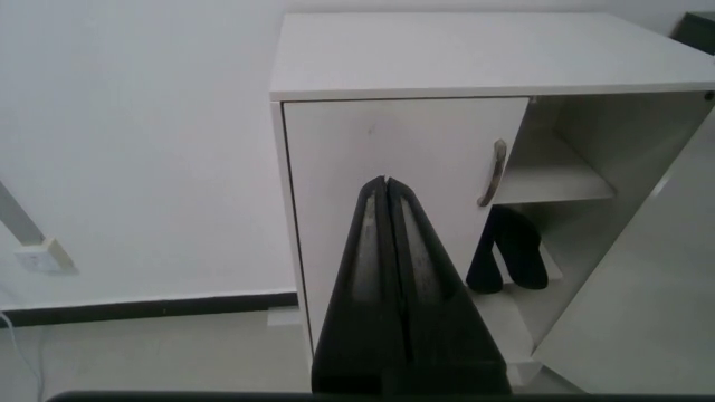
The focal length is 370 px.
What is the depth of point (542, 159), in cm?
63.7
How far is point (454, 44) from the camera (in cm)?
42.9
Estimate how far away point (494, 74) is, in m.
0.36
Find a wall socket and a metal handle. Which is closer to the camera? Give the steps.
Wall socket: at (43, 258), depth ≈ 77.6 cm
Metal handle: at (499, 145), depth ≈ 39.0 cm
Depths: 39.0 < 77.6
Closer: metal handle
